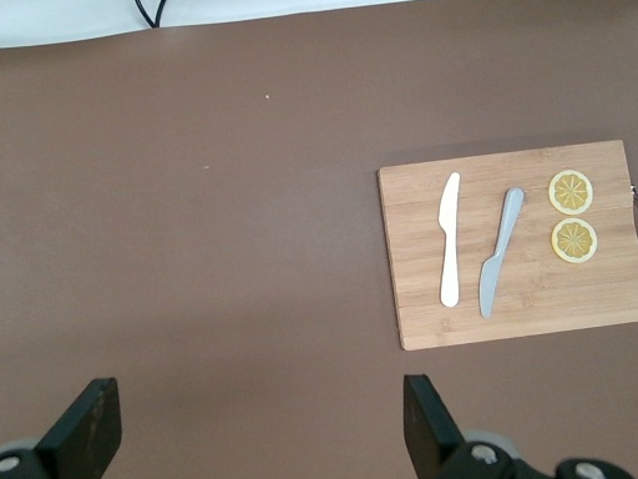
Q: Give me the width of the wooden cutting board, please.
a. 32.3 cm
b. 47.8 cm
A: a
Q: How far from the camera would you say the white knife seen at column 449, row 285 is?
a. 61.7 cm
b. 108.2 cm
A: a
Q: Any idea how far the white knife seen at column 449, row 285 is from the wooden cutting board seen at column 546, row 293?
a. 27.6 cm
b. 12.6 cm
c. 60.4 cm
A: b
